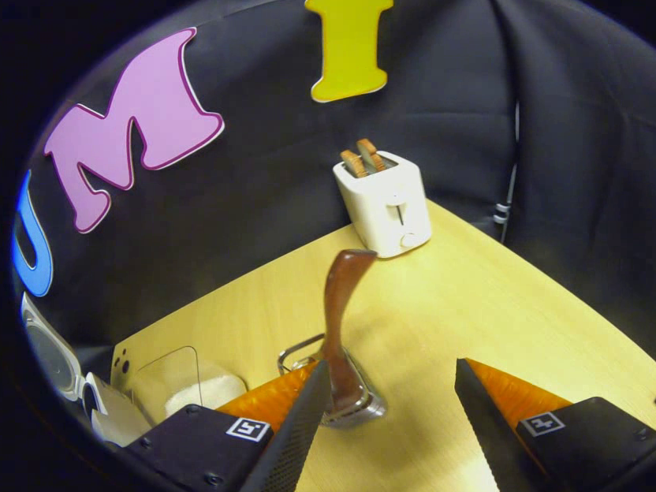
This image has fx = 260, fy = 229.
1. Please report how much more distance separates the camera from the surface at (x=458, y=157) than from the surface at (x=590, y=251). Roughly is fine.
8 inches.
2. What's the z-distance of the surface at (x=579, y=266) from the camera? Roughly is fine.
15 inches.
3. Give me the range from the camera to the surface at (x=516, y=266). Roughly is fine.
13 inches.
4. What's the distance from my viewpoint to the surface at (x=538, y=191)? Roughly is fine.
17 inches.
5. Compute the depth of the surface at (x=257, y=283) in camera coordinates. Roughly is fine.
22 inches.
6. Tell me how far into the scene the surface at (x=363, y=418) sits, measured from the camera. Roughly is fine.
8 inches.
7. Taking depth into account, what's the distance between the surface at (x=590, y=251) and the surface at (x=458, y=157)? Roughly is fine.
17 inches.
